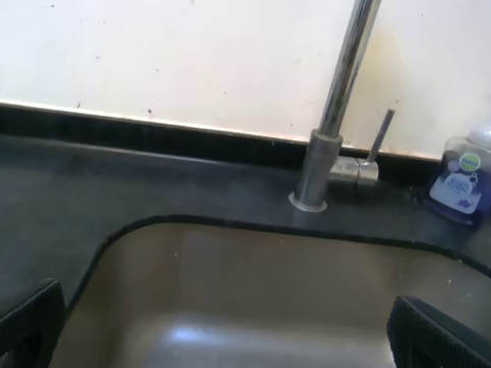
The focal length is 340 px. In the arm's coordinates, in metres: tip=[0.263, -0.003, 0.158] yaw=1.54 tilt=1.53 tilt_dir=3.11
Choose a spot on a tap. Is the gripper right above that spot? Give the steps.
Tap: pixel (326, 167)
Going straight down, the gripper lands: below the image
Gap right in the image ≈ 0.114 m
Gap up in the image ≈ 0.271 m
Image right, in the arm's axes = (cos(yaw), sin(yaw)) = (cos(1.54), sin(1.54)) = (0.031, 1.000)
Image up, in the arm's axes = (-sin(yaw), cos(yaw)) = (-1.000, 0.031)
Move = gap right × image right + gap up × image up = 0.114 × (0.031, 1.000) + 0.271 × (-1.000, 0.031) = (-0.267, 0.122) m
Target = tip + move = (0.263, -0.003) + (-0.267, 0.122) = (-0.004, 0.119) m
Length of the move = √((-0.267)² + 0.122²) = 0.294 m
Lined up (within 0.02 m)? 0.294 ≥ 0.02, so no
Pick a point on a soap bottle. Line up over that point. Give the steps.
Soap bottle: pixel (477, 165)
Going straight down, the gripper lands: below the image
Gap right in the image ≈ 0.302 m
Gap up in the image ≈ 0.297 m
Image right, in the arm's axes = (cos(yaw), sin(yaw)) = (cos(1.54), sin(1.54)) = (0.031, 1.000)
Image up, in the arm's axes = (-sin(yaw), cos(yaw)) = (-1.000, 0.031)
Move = gap right × image right + gap up × image up = 0.302 × (0.031, 1.000) + 0.297 × (-1.000, 0.031) = (-0.288, 0.311) m
Target = tip + move = (0.263, -0.003) + (-0.288, 0.311) = (-0.025, 0.308) m
Length of the move = √((-0.288)² + 0.311²) = 0.424 m
Lined up before moving (within 0.02 m)? 0.424 ≥ 0.02, so no
